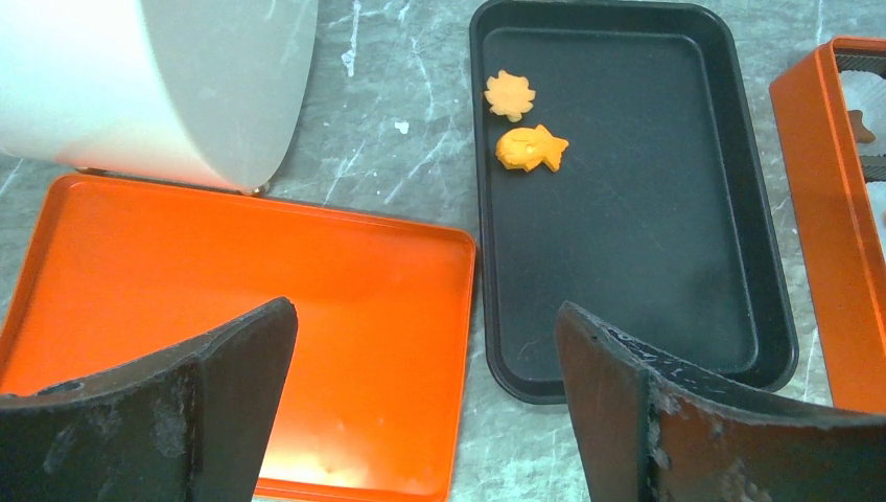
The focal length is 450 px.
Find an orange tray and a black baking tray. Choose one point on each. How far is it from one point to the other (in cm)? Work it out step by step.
Orange tray: pixel (829, 192), depth ≈ 36.1 cm
Black baking tray: pixel (632, 234), depth ≈ 37.6 cm
Gap in the image plane ≈ 15.8 cm
Depth gap = 37.6 − 36.1 = 1.5 cm
Total distance = √(gap in the image plane² + depth gap²) = √(15.8² + 1.5²) = 15.9 cm
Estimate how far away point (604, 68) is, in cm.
41.4
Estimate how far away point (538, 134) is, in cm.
37.0
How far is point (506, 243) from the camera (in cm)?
36.5
